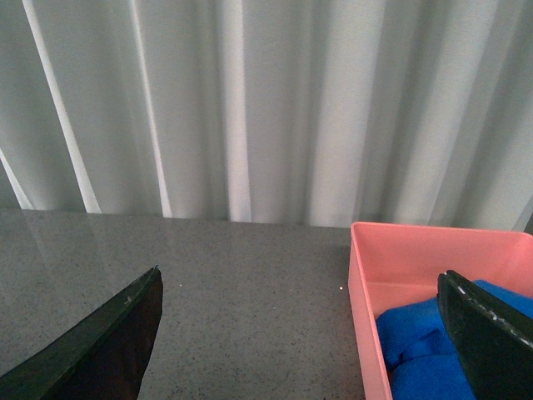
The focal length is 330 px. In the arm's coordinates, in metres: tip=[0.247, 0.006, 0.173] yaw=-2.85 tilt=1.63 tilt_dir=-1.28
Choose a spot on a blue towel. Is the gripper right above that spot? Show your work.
Blue towel: pixel (421, 350)
Going straight down, the gripper lands: below the picture
Error right in the picture ~ 0.147 m
Error up in the picture ~ 0.154 m
Picture right, in the arm's axes = (cos(yaw), sin(yaw)) = (cos(-2.85), sin(-2.85)) = (-0.958, -0.287)
Picture up, in the arm's axes = (-sin(yaw), cos(yaw)) = (0.287, -0.958)
Move = error right * picture right + error up * picture up = 0.147 * (-0.958, -0.287) + 0.154 * (0.287, -0.958) = (-0.097, -0.190) m
Target = tip + move = (0.247, 0.006) + (-0.097, -0.190) = (0.150, -0.184) m
Length of the move = sqrt((-0.097)**2 + (-0.190)**2) = 0.213 m
Lined up (within 0.02 m)? 0.213 >= 0.02, so no
